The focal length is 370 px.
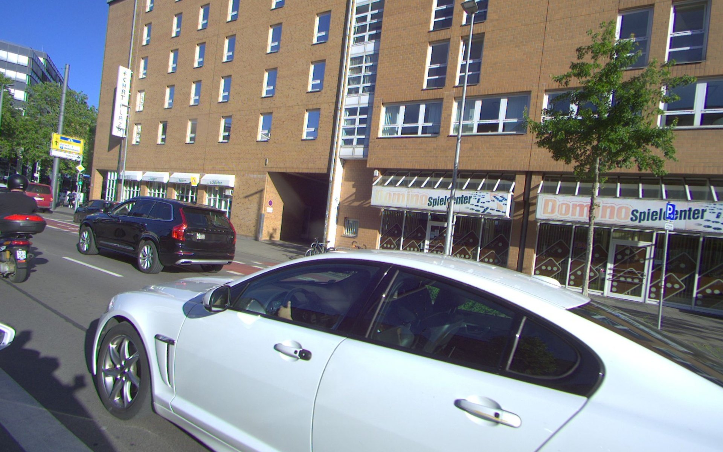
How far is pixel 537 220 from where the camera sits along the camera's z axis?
1495 cm

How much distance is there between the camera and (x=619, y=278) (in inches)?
573

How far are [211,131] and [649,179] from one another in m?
25.7

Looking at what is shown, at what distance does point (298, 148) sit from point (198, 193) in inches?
379

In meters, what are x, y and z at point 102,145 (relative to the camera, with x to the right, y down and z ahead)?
(-24.58, -8.21, 35.10)

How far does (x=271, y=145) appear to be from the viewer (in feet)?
77.0

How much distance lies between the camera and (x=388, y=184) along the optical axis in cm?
1900

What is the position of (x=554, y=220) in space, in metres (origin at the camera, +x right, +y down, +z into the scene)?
(7.51, -0.60, 14.61)

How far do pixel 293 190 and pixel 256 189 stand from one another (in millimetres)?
2685

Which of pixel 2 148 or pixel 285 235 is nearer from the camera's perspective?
pixel 285 235

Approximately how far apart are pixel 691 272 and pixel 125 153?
3576 cm

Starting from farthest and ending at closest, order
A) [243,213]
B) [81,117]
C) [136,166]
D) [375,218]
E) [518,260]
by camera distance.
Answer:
[81,117] → [136,166] → [243,213] → [375,218] → [518,260]

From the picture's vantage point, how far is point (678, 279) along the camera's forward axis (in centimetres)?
1366

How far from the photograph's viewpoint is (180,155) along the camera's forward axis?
93.3 feet

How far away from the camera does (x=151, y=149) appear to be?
30.6 meters

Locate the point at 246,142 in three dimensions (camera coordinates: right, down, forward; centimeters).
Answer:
(-772, -602, 2470)

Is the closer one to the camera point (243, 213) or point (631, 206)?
point (631, 206)

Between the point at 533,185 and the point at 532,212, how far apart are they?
1.17 metres

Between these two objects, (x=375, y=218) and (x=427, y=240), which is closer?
(x=427, y=240)

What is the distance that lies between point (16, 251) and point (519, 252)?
16.2 m

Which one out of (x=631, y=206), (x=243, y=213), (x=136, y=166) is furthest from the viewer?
(x=136, y=166)

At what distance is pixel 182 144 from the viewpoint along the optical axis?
28.5 metres

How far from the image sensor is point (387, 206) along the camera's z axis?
18422mm
